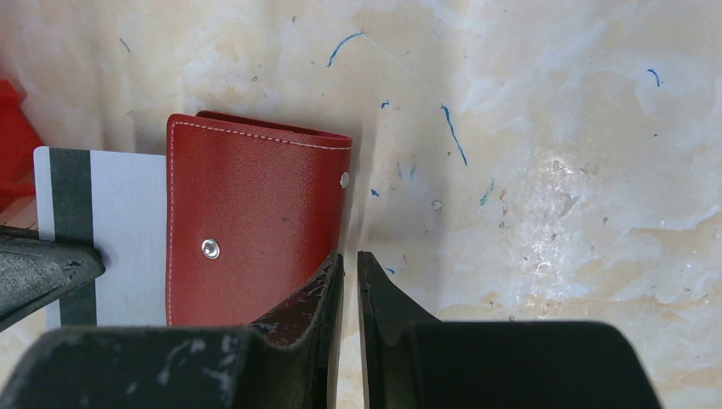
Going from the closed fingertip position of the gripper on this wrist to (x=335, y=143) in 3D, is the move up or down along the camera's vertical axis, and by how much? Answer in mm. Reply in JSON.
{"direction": "up", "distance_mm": 43}

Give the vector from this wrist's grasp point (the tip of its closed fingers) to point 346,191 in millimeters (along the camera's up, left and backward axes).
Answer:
(27, 2, -7)

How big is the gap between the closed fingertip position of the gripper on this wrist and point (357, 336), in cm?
4.6

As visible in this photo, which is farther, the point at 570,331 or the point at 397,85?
the point at 397,85

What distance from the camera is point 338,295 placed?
13.2 centimetres

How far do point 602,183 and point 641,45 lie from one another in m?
0.047

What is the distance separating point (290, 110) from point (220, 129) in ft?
0.101

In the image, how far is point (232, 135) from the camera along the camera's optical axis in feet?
0.451

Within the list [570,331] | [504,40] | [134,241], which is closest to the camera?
[570,331]

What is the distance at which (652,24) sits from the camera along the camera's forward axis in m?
0.118

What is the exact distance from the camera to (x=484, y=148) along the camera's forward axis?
139 mm

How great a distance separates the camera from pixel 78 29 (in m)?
0.171

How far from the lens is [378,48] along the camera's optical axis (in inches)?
5.52

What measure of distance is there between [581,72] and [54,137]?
0.244 metres

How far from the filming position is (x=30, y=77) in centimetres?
18.4

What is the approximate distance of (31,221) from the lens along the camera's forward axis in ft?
0.611

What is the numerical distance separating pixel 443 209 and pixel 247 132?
0.266 feet

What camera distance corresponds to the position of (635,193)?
0.425ft

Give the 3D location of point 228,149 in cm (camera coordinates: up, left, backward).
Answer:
(2.2, 5.0, -13.9)

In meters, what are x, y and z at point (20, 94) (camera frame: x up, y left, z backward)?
(0.058, 0.176, -0.188)

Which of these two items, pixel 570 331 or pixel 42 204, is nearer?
pixel 570 331

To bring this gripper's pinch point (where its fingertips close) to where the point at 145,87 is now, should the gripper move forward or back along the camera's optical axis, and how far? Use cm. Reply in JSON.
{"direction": "forward", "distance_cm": 2.0}

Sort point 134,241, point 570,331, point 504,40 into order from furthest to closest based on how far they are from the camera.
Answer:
point 134,241 → point 504,40 → point 570,331

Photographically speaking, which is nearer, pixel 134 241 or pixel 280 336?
pixel 280 336

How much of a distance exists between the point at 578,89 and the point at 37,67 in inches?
9.67

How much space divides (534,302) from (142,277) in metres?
0.167

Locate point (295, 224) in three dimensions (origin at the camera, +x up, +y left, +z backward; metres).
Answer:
(-0.007, 0.025, -0.140)
